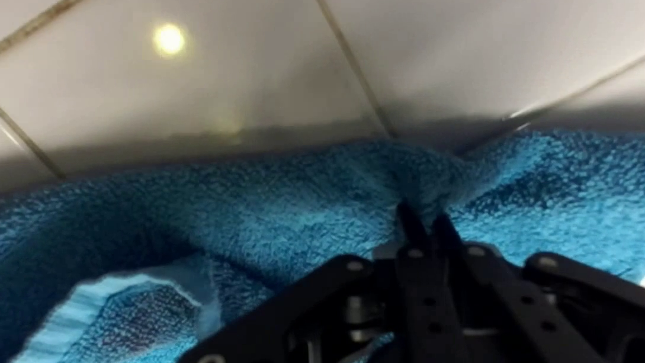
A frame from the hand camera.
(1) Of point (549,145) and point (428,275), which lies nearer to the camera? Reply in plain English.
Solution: Point (428,275), by the look of it.
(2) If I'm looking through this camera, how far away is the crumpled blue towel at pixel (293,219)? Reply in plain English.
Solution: I'd estimate 0.163 m.
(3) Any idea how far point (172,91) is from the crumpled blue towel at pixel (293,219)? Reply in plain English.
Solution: Straight line: 0.061 m.
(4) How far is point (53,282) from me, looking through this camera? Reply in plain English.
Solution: The camera is 0.167 m from point (53,282).
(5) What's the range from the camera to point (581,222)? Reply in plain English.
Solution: Somewhere near 0.158 m.
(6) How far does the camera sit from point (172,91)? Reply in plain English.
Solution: Its depth is about 0.151 m.
